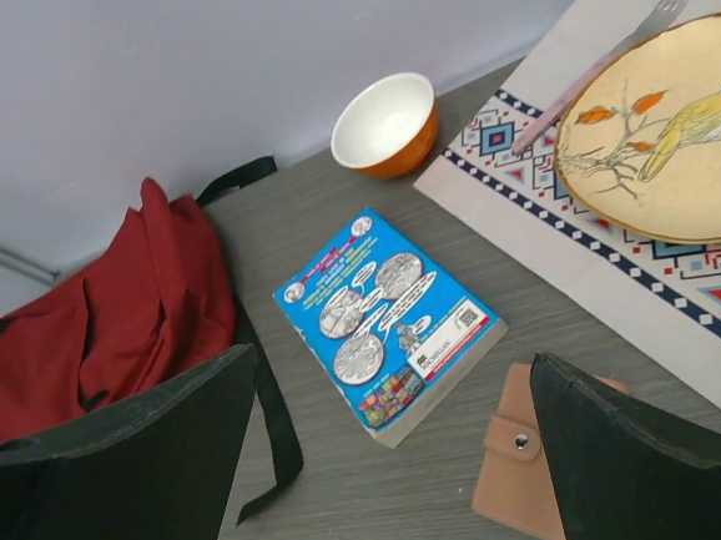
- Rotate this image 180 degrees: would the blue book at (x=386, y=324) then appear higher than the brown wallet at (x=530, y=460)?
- no
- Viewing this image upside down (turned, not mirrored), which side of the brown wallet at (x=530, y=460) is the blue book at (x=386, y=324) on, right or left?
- right
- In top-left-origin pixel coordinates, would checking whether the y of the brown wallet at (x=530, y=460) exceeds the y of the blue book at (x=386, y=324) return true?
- yes
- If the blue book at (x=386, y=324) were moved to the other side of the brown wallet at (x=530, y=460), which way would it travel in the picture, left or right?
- right
